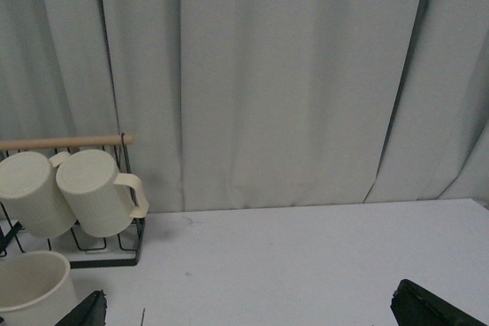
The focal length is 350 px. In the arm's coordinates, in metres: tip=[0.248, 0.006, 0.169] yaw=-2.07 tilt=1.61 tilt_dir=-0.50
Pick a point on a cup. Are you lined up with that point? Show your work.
Cup: pixel (21, 293)
Spot straight below the gripper: below the picture
Error right in the picture: about -0.234 m
Error up in the picture: about 0.244 m
Picture right, in the arm's axes = (cos(yaw), sin(yaw)) = (cos(-2.07), sin(-2.07)) = (-0.479, -0.878)
Picture up, in the arm's axes = (-sin(yaw), cos(yaw)) = (0.878, -0.479)
Move = error right * picture right + error up * picture up = -0.234 * (-0.479, -0.878) + 0.244 * (0.878, -0.479) = (0.326, 0.089) m
Goal = tip + move = (0.248, 0.006) + (0.326, 0.089) = (0.574, 0.095) m
Distance to move = sqrt(0.326^2 + 0.089^2) = 0.338 m
Lined up (within 0.02 m)? 0.338 >= 0.02, so no
